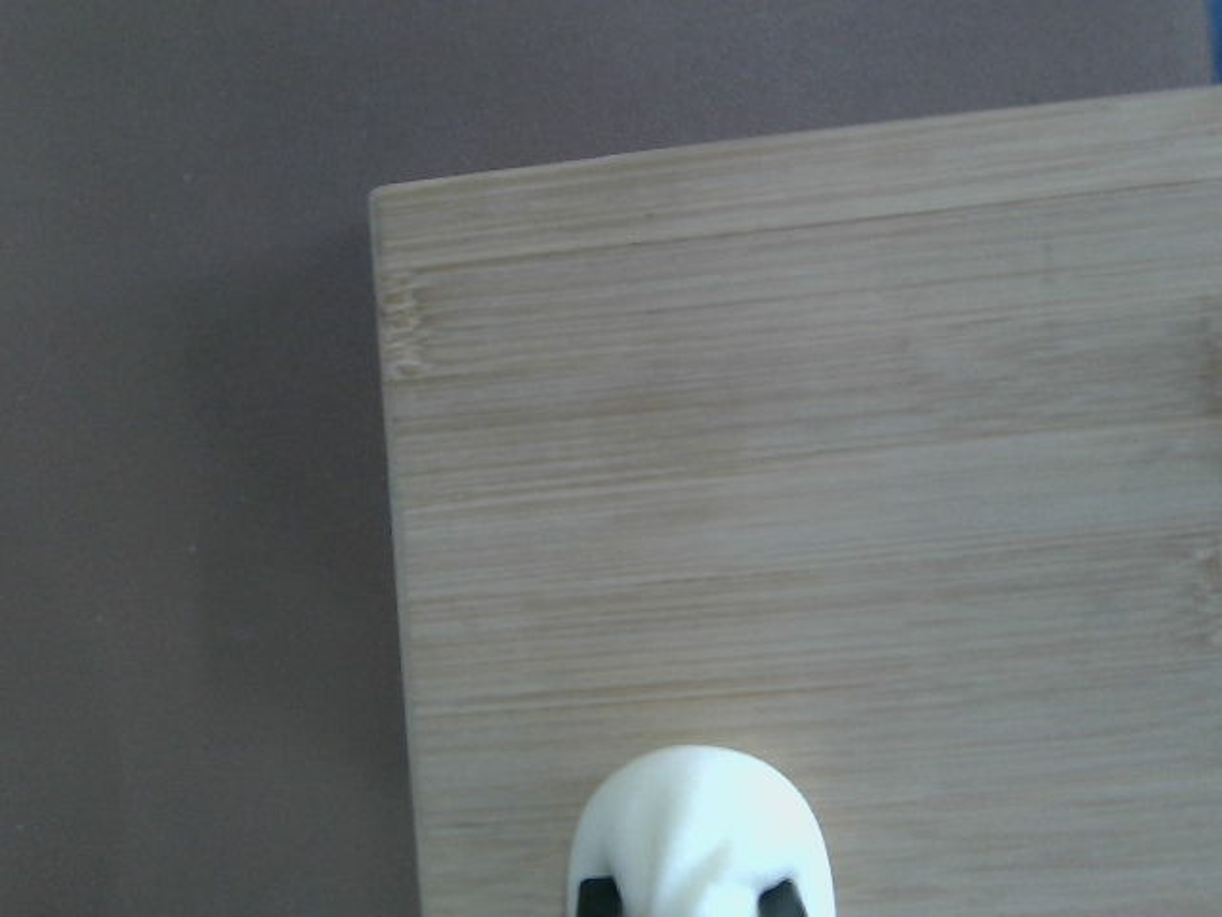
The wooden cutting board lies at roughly 17.7 centimeters from the camera.
